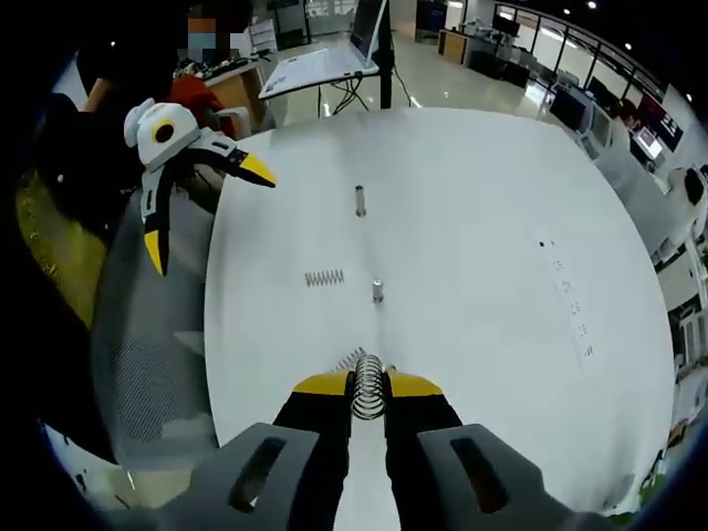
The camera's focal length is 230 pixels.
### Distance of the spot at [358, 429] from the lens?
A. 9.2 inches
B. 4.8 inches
A

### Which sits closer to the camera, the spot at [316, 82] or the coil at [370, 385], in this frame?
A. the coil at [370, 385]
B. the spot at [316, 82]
A

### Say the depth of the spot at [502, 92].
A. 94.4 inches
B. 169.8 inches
A

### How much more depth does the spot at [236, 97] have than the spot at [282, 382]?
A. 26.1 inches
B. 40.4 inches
B

